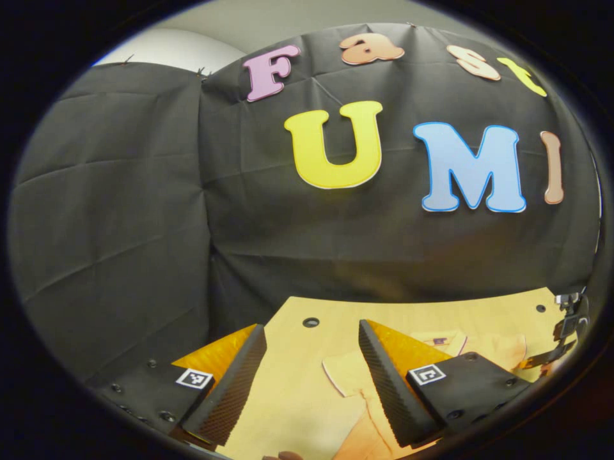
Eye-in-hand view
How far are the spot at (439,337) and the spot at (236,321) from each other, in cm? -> 91 cm
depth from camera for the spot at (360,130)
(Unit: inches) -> 24 in
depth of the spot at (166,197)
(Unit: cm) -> 71 cm
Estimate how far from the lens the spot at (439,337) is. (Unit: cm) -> 44 cm
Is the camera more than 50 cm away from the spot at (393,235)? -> yes
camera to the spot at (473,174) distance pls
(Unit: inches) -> 19 in
